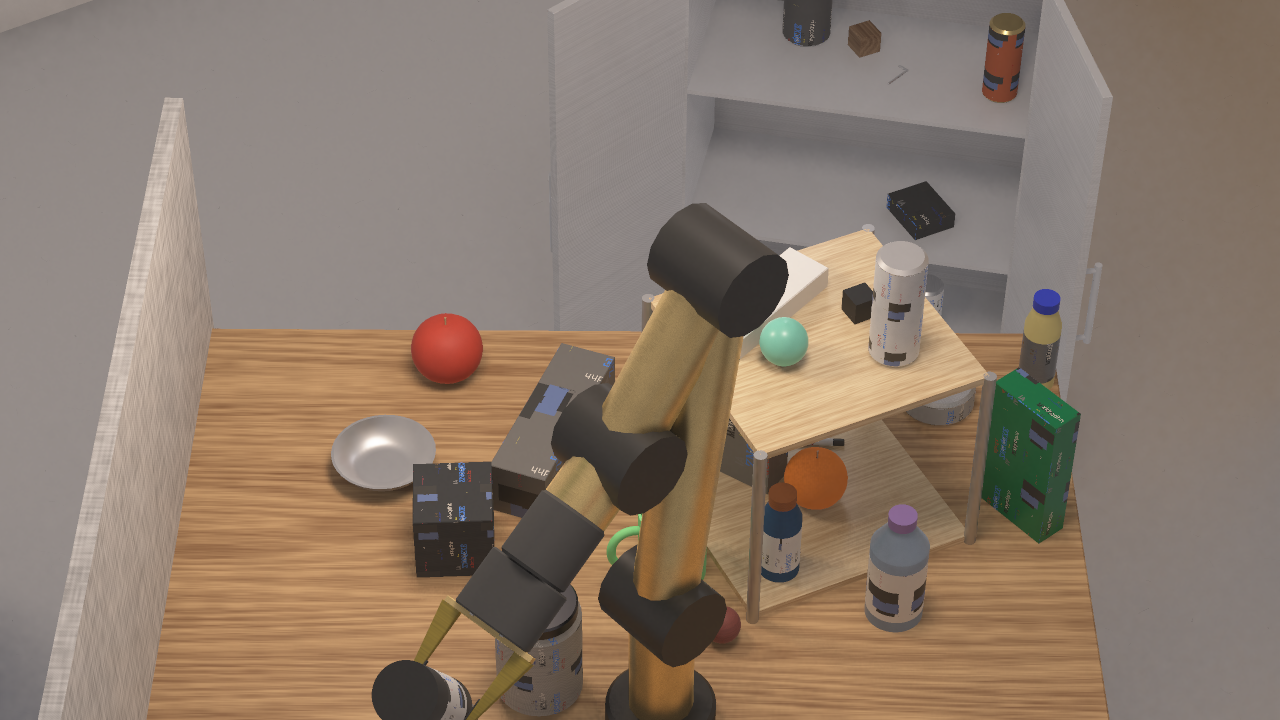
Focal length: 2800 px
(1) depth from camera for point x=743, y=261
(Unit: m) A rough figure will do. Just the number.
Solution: 2.4
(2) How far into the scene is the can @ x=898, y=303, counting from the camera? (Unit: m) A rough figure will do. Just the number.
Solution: 2.8
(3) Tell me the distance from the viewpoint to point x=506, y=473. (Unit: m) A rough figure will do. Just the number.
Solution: 3.0
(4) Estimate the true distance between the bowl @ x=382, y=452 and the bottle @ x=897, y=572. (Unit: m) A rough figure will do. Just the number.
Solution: 0.6
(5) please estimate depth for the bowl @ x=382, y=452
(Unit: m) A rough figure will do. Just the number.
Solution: 3.1
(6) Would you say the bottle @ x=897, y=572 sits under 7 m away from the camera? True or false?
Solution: true
